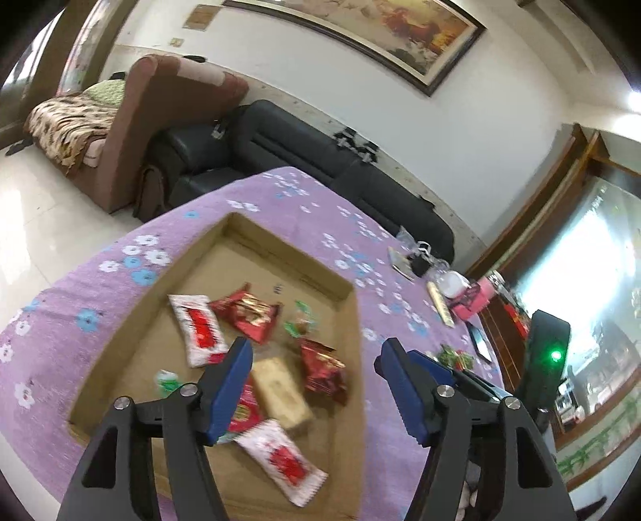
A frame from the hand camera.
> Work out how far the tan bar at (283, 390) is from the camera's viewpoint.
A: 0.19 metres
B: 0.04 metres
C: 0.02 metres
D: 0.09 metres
A
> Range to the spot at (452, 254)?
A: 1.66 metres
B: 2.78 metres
A
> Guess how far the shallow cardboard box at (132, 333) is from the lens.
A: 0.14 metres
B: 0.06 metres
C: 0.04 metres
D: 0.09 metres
A
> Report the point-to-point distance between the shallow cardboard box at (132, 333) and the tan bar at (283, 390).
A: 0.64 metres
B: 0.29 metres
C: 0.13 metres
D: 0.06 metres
C
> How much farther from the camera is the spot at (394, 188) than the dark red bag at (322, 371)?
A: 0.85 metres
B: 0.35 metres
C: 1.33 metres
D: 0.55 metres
C
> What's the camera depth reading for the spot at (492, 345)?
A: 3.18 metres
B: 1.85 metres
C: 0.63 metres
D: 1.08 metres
D
